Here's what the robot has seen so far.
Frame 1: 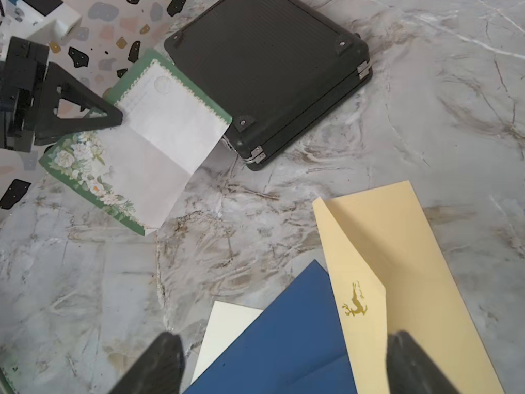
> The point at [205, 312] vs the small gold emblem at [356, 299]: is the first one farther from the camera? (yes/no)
yes
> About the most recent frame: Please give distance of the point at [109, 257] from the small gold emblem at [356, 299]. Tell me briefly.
Best guess: 0.342 m.
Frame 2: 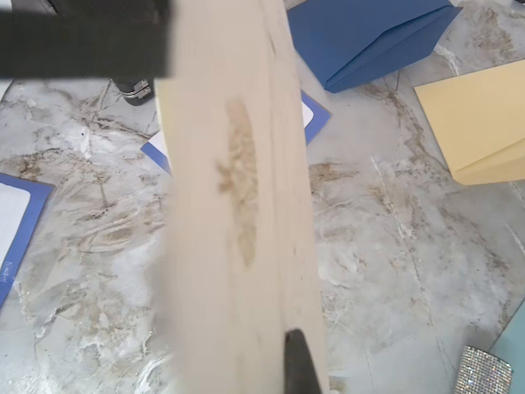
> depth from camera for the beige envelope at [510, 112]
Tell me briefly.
0.390 m or so.
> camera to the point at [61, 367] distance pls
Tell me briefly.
It's about 0.336 m away.
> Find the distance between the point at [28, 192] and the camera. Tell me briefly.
0.360 m from the camera.
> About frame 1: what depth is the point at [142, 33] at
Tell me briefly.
About 0.761 m from the camera.
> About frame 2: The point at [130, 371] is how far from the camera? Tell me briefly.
It's 0.335 m away.
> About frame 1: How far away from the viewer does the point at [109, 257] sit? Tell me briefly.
It's roughly 0.495 m from the lens.
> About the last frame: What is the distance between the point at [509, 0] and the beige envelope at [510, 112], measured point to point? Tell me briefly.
About 0.179 m apart.
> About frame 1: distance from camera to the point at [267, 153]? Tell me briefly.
About 0.437 m.
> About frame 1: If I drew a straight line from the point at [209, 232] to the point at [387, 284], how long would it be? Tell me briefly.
I get 0.219 m.
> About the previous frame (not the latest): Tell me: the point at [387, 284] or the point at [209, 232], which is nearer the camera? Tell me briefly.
The point at [387, 284], I think.
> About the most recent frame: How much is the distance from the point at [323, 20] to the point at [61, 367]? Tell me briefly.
Just about 0.433 m.
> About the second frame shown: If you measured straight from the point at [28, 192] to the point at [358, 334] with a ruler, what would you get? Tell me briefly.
My estimate is 0.345 m.
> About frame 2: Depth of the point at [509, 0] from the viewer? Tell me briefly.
That's 0.440 m.
